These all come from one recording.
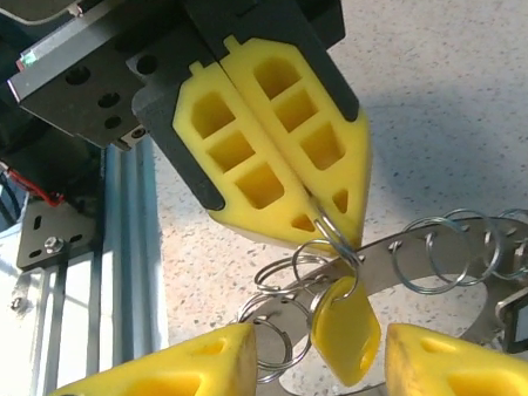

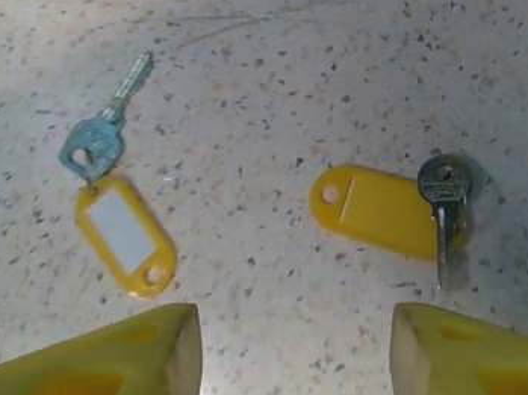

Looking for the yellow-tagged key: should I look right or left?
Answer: Right
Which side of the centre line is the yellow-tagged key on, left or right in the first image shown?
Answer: Right
